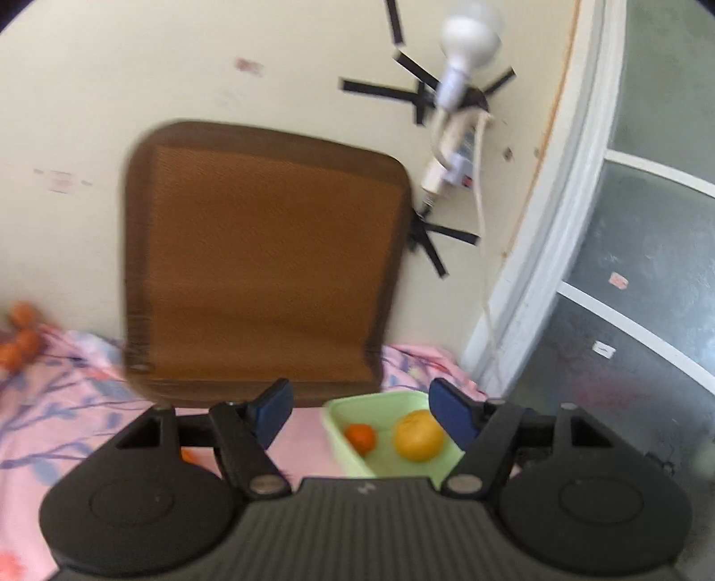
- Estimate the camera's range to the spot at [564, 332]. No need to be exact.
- Approximately 0.54 m.
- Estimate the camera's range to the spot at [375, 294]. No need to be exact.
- Approximately 0.50 m.
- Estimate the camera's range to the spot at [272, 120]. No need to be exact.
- Approximately 0.35 m.
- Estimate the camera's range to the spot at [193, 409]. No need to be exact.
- Approximately 0.34 m.
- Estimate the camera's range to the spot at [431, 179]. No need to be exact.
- Approximately 0.46 m.
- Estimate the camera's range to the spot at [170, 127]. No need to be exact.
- Approximately 0.29 m.
